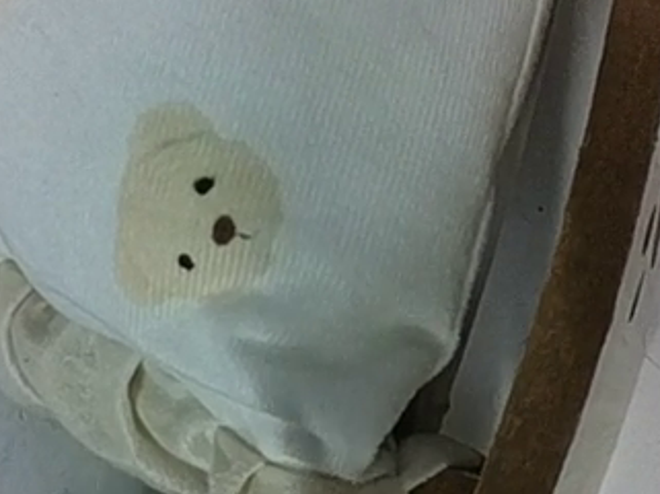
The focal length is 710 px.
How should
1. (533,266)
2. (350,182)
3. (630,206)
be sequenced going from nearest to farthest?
(630,206)
(350,182)
(533,266)

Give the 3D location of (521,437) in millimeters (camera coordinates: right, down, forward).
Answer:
(31, 30, 108)

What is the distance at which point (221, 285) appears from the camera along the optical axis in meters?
0.130

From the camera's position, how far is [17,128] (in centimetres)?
13.8

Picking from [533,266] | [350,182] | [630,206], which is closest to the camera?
[630,206]

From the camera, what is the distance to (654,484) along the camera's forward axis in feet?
0.725

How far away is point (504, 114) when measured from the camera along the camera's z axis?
0.140 meters

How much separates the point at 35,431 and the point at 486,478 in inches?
12.30

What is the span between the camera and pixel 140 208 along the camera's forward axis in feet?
0.429

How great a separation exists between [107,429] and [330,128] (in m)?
0.101

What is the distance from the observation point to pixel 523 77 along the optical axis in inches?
5.70

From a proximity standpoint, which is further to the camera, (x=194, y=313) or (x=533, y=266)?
(x=533, y=266)

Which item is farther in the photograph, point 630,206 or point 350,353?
point 350,353

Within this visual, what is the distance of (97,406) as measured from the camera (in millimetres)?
174

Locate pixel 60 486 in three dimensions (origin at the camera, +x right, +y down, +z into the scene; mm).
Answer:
(-140, 125, 335)

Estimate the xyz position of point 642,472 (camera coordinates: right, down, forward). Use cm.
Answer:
(11.1, 7.8, 22.4)

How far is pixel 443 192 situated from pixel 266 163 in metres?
0.034

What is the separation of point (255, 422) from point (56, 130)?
0.071 m

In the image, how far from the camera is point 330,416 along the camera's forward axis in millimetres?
129

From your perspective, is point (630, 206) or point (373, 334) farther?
point (373, 334)

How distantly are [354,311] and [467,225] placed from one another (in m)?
0.029

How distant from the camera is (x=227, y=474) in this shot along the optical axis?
0.473ft

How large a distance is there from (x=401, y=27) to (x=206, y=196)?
0.049 meters
